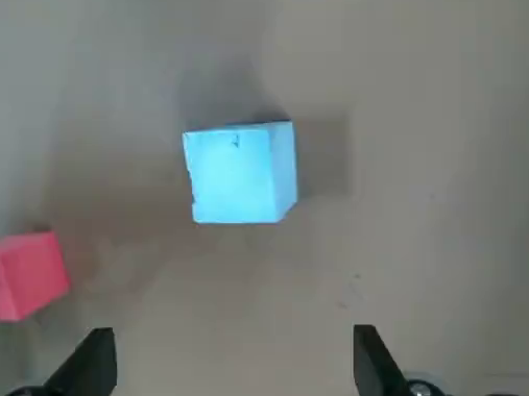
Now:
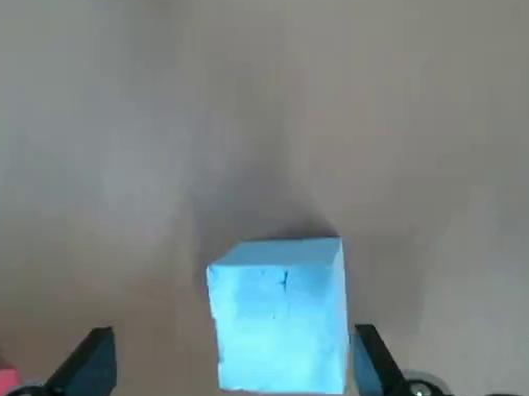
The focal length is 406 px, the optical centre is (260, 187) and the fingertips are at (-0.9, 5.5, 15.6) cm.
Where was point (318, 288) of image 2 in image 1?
[262, 147]
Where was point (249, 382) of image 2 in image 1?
[215, 216]
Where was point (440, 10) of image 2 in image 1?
out of view
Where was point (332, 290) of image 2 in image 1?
[274, 151]
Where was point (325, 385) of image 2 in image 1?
[266, 216]
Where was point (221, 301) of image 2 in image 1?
[193, 158]
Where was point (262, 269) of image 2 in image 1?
[221, 134]
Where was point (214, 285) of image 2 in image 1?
[188, 146]
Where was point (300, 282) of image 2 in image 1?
[249, 143]
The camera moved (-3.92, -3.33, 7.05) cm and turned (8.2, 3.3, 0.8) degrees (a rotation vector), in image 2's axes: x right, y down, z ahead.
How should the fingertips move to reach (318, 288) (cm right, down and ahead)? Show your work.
Match in image 1: (262, 147)
Lens distortion: small
Corrected for the turn = (262, 147) rotated by (-8.2, -3.3, -0.8) degrees = (238, 205)
Parallax in y = 205 - 288 = -83 px
Pixels from centre = 205 - 187 = 18 px
Depth = (focal length * move down - pixels from centre * move ahead) / parallax = (406 * (-3.33) - 18 * 7.05) / (-83) = (-1351.98 - 126.9) / (-83) = -1478.88 / (-83) = 17.8 cm
Right of the camera = (x - centre x) * depth / focal length = (318 - 260) * 17.8 / 406 = 2.5 cm
Down from the camera = (y - centre y) * depth / focal length = (288 - 187) * 17.8 / 406 = 4.4 cm
From the fingertips = (right, down, depth) - fingertips = (2.5, 4.4, 17.8) - (-0.9, 5.5, 15.6) = (3.4, -1.1, 2.2) cm
Between the fingers? no
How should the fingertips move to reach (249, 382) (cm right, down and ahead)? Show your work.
Match in image 1: (215, 216)
Lens distortion: small
Corrected for the turn = (215, 216) rotated by (-8.2, -3.3, -0.8) degrees = (191, 277)
Parallax in y = 277 - 382 = -105 px
Pixels from centre = 277 - 187 = 90 px
Depth = (focal length * move down - pixels from centre * move ahead) / parallax = (406 * (-3.33) - 90 * 7.05) / (-105) = (-1351.98 - 634.5) / (-105) = -1986.48 / (-105) = 18.9 cm
Right of the camera = (x - centre x) * depth / focal length = (249 - 260) * 18.9 / 406 = -0.5 cm
Down from the camera = (y - centre y) * depth / focal length = (382 - 187) * 18.9 / 406 = 9.1 cm
From the fingertips = (right, down, depth) - fingertips = (-0.5, 9.1, 18.9) - (-0.9, 5.5, 15.6) = (0.4, 3.6, 3.3) cm
Between the fingers? no
